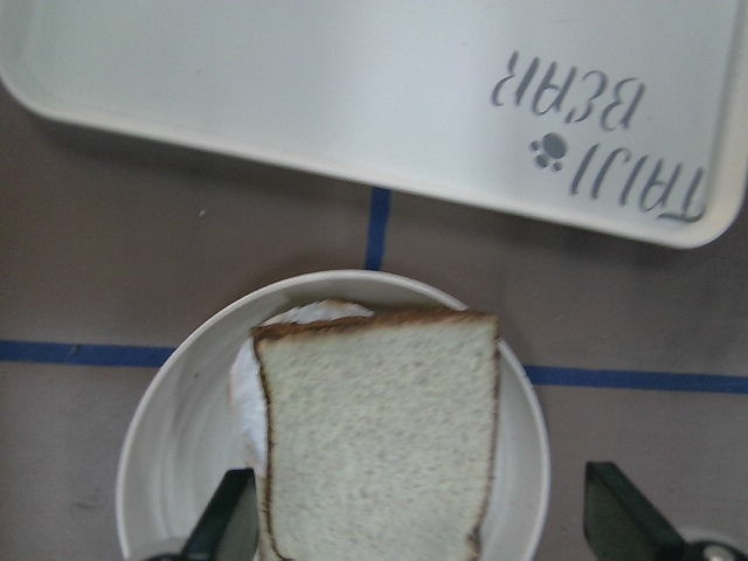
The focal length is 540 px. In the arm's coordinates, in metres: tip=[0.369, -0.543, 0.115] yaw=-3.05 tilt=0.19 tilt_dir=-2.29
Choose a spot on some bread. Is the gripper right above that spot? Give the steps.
Bread: pixel (382, 400)
Spot straight below the gripper: (383, 426)
Gap right in the picture ≈ -0.001 m
Gap up in the picture ≈ 0.012 m
Picture right, in the arm's axes = (cos(yaw), sin(yaw)) = (cos(-3.05), sin(-3.05)) = (-0.996, -0.091)
Picture up, in the arm's axes = (-sin(yaw), cos(yaw)) = (0.091, -0.996)
Move = gap right × picture right + gap up × picture up = -0.001 × (-0.996, -0.091) + 0.012 × (0.091, -0.996) = (0.002, -0.012) m
New position = tip + move = (0.369, -0.543) + (0.002, -0.012) = (0.371, -0.555) m
Distance to move = √(0.002² + (-0.012)²) = 0.012 m
Lined up (within 0.02 m)? 0.012 < 0.02, so yes
